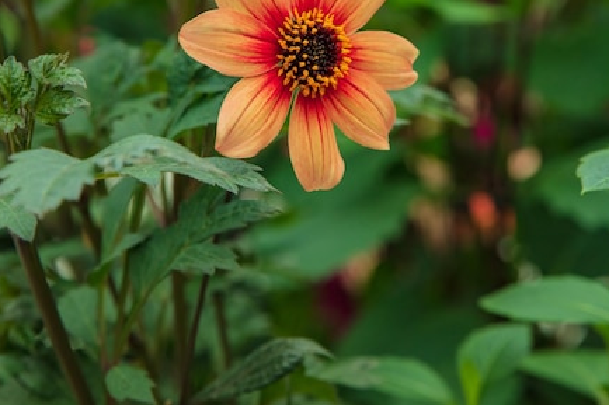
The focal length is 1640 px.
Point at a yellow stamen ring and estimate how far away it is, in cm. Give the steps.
Pixel: (312, 52)
Endpoints: (309, 10), (315, 97)
Size in the image = √((315 − 309)² + (97 − 10)²) = 87 px
True size ≈ 2.2 cm
Distance from the camera = focal length × true size / size in the image = 1640 × 2.2 / 87 = 41.5 cm
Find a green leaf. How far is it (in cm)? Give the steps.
Pixel: (176, 161)
Endpoints: (93, 156), (272, 188)
Size in the image = √((272 − 93)² + (188 − 156)²) = 182 px
True size ≈ 4.1 cm
Distance from the camera = focal length × true size / size in the image = 1640 × 4.1 / 182 = 36.9 cm
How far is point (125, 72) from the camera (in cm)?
47.4
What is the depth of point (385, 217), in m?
0.726
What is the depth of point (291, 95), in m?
0.420
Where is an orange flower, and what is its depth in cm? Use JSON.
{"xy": [300, 51], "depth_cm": 41.4}
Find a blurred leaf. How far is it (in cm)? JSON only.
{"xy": [560, 301], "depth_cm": 48.8}
